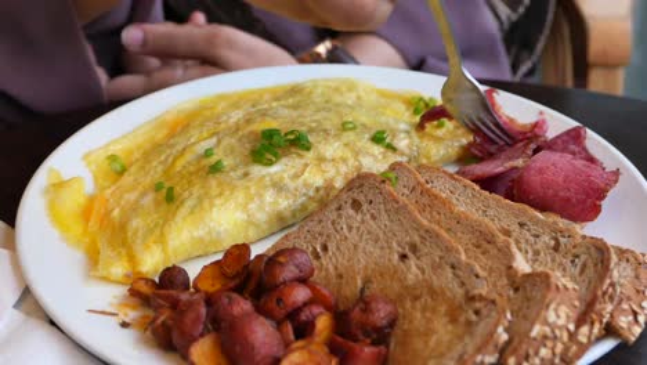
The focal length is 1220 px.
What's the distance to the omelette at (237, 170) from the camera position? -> By my estimate, the omelette at (237, 170) is 616 millimetres from the camera.
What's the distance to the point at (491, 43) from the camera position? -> By my estimate, the point at (491, 43) is 855 millimetres from the camera.
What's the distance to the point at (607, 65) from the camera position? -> By my estimate, the point at (607, 65) is 794 millimetres from the camera.
